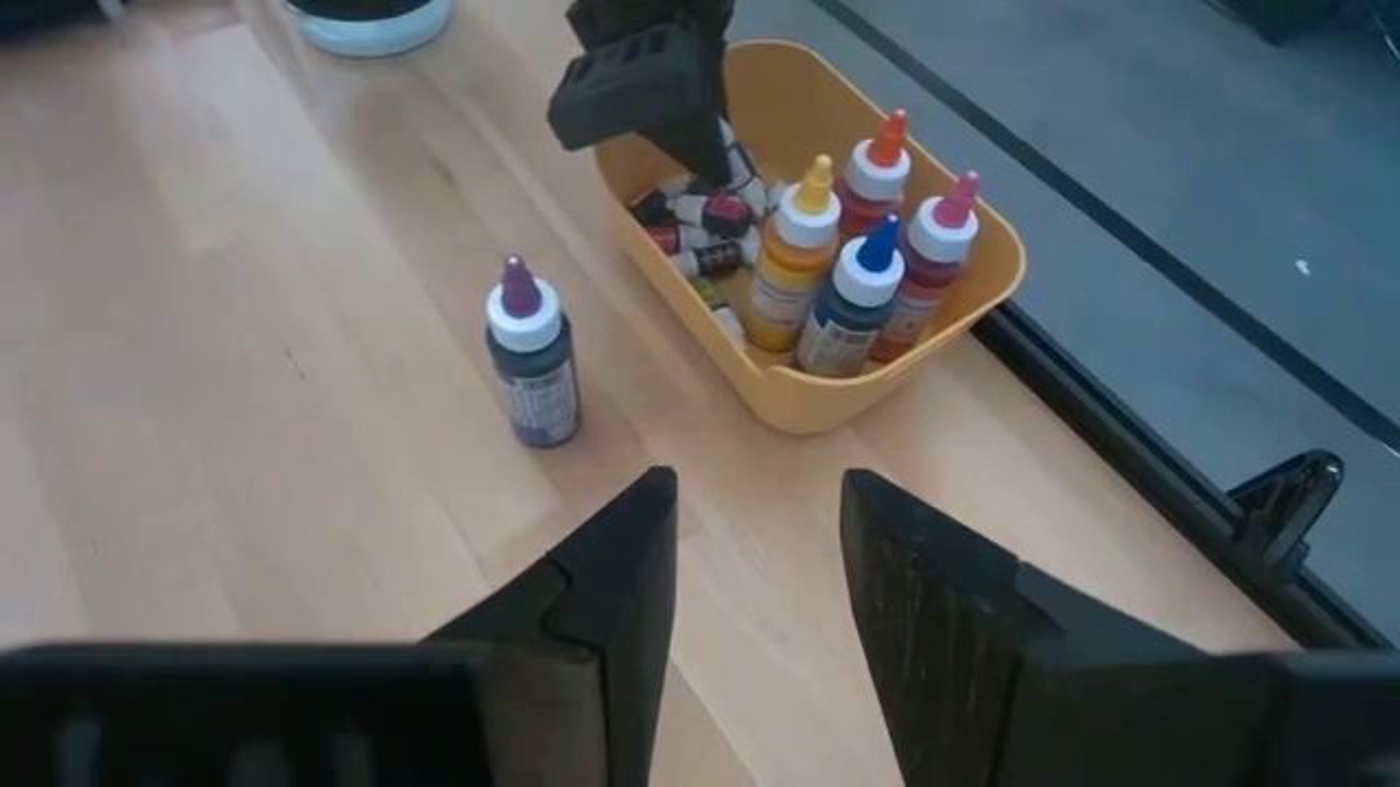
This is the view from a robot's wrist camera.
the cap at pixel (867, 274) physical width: 2.7 cm
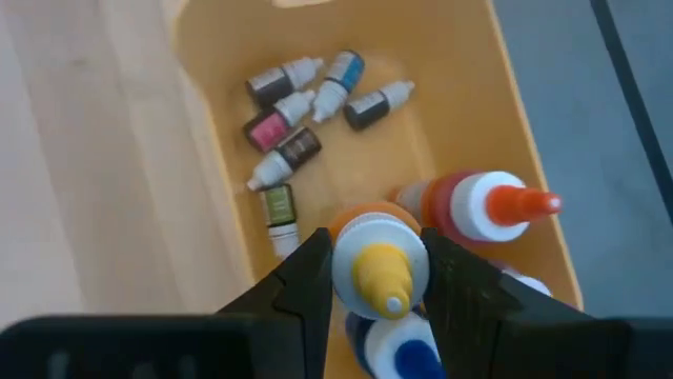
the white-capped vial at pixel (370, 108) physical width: 1.5 cm
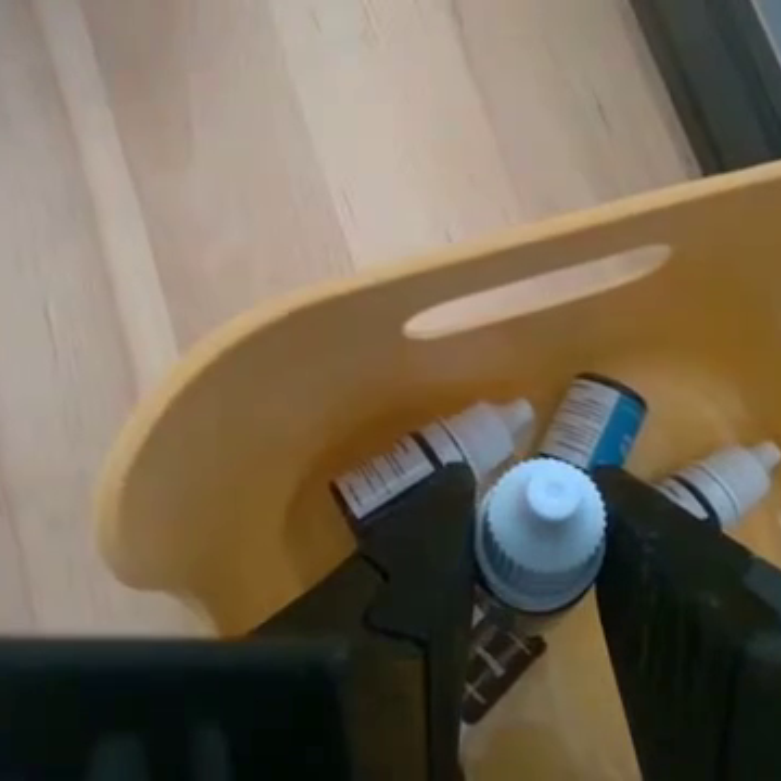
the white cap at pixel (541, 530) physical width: 1.5 cm
